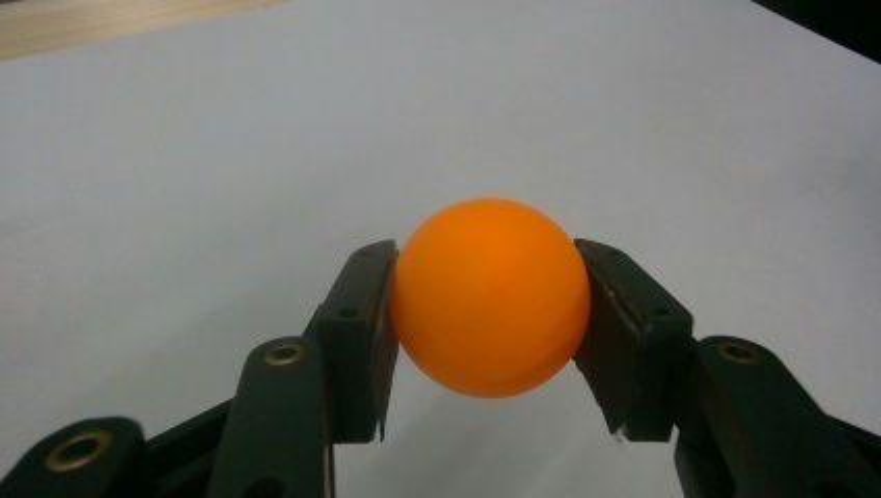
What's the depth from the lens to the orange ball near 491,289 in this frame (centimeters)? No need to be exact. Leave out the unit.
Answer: 7
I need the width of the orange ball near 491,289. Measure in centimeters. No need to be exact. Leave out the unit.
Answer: 4
